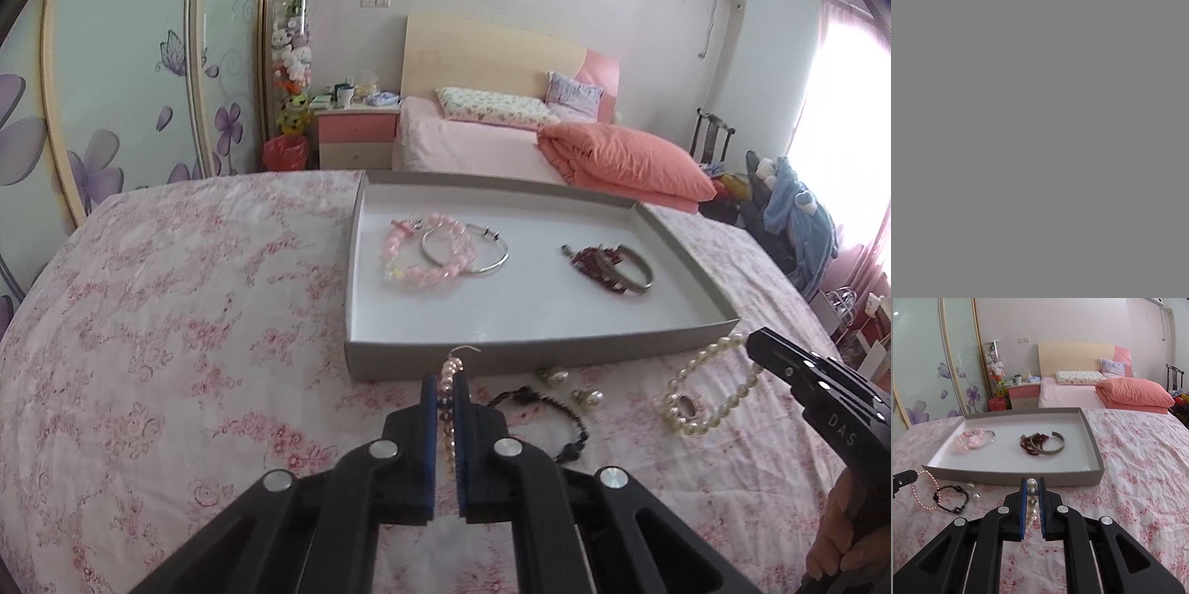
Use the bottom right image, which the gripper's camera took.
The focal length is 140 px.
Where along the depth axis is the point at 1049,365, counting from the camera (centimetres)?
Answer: 182.1 centimetres
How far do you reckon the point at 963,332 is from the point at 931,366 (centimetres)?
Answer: 76.2 centimetres
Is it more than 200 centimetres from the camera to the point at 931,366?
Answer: no
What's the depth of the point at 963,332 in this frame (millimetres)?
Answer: 1173 millimetres
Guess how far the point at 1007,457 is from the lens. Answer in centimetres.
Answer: 25.5 centimetres
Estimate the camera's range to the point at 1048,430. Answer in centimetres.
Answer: 31.3 centimetres
